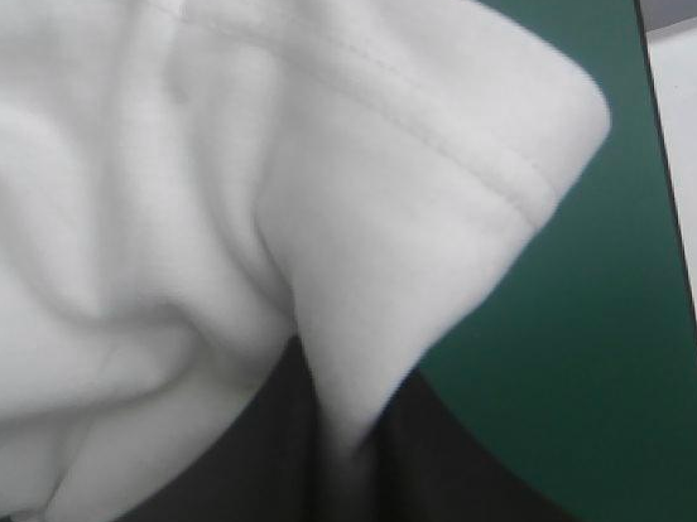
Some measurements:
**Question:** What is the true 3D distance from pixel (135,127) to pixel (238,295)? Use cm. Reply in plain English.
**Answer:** Just about 4.6 centimeters.

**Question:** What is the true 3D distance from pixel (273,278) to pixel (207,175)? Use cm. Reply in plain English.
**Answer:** Just about 2.9 centimeters.

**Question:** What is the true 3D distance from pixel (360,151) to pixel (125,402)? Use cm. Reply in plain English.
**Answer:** Just about 8.2 centimeters.

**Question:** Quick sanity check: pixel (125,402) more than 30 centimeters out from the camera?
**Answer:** No.

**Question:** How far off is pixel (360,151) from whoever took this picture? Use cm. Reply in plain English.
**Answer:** Estimated at 13.5 centimeters.

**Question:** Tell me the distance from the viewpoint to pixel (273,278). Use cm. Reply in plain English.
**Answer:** Close to 14.4 centimeters.

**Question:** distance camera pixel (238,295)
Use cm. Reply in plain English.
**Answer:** It's about 14.6 centimeters away.

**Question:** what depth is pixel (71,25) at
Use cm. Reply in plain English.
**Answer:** Estimated at 14.9 centimeters.

